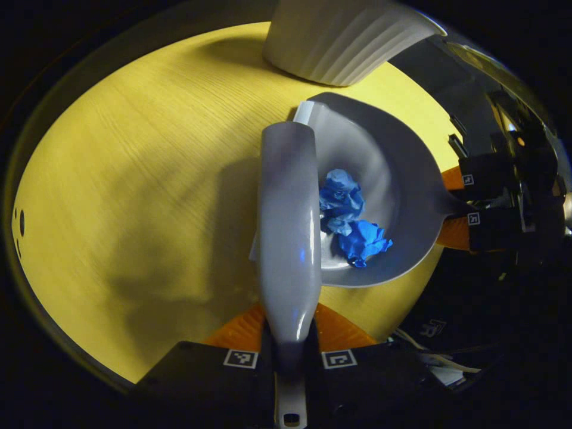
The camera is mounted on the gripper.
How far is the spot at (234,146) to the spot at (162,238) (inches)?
4.9
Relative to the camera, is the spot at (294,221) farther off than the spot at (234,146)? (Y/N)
N
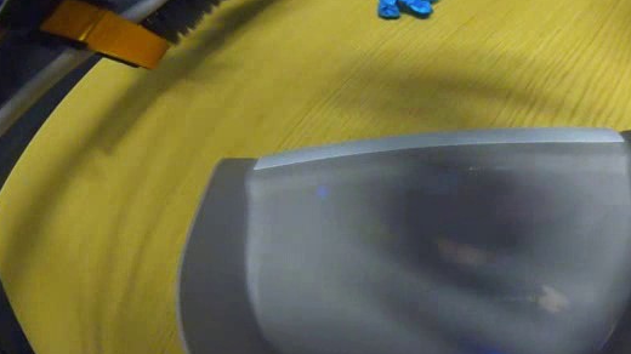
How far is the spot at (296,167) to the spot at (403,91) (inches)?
3.2
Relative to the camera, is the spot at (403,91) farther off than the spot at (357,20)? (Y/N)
N
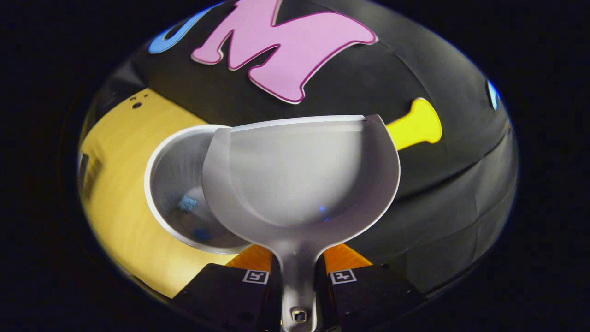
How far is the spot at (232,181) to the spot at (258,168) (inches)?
1.3
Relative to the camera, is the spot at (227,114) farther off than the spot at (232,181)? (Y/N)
Y
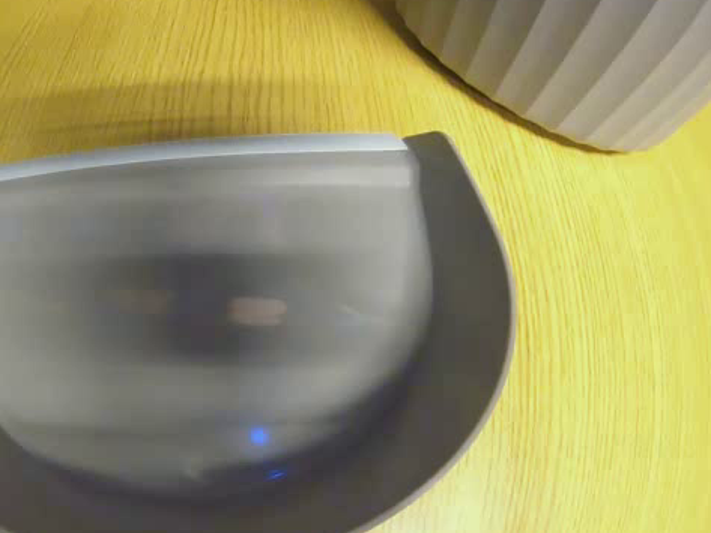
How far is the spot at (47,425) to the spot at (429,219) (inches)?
5.7
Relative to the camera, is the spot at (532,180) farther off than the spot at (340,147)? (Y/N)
Y
